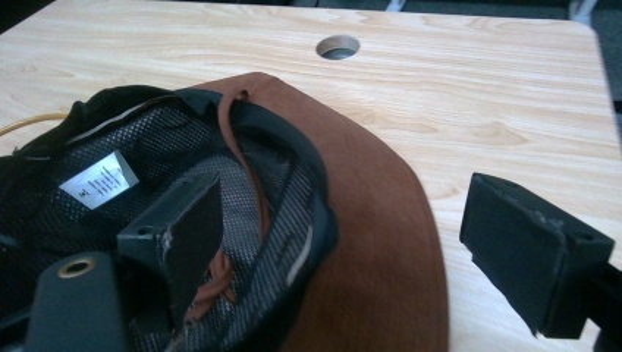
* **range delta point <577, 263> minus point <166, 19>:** -0.408 m
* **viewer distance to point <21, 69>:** 0.435 m
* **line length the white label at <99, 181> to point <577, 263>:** 0.253 m
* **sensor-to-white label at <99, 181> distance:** 0.219 m
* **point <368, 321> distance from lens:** 0.180 m
